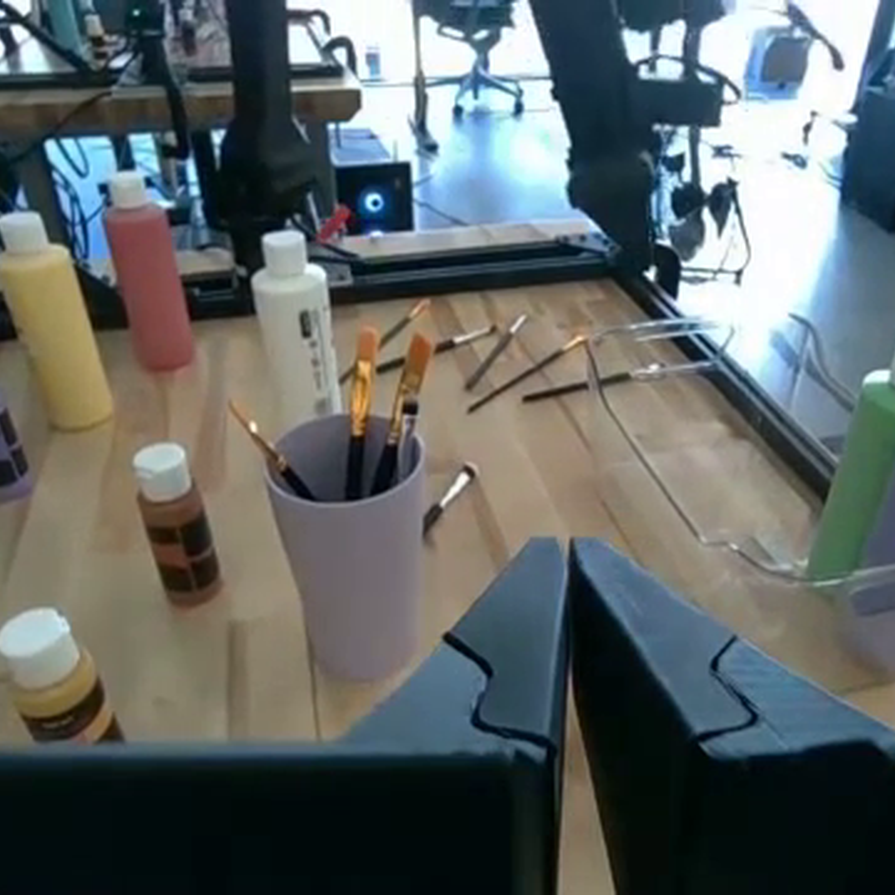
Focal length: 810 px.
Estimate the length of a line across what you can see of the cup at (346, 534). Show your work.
Real size: about 14.2 cm
Edges: (346, 413), (346, 677)
Size in the image = 677 - 413 = 264 px
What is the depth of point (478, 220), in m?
3.280
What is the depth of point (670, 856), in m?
0.066
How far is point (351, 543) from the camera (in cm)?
37.1
